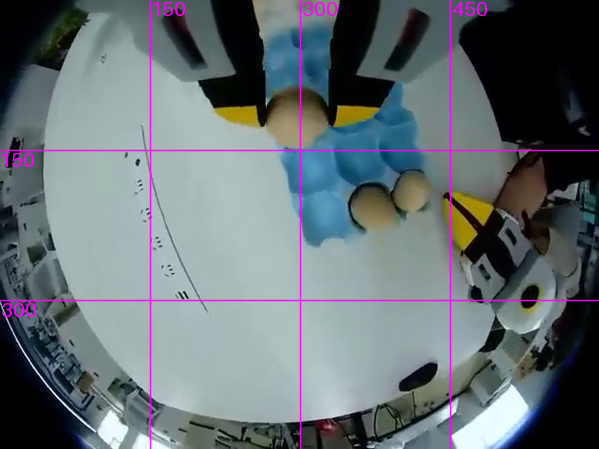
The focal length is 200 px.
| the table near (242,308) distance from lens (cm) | 24.3 |
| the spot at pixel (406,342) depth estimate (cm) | 25.7 |
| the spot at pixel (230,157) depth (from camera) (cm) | 20.7 |
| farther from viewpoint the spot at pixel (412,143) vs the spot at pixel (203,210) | spot at pixel (203,210) |
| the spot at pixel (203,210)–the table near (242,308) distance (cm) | 14.0 |
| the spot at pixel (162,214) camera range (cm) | 22.2 |
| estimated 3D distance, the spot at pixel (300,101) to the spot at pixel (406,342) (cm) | 38.2 |
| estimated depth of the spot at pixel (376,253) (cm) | 22.5 |
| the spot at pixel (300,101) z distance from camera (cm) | 9.6 |
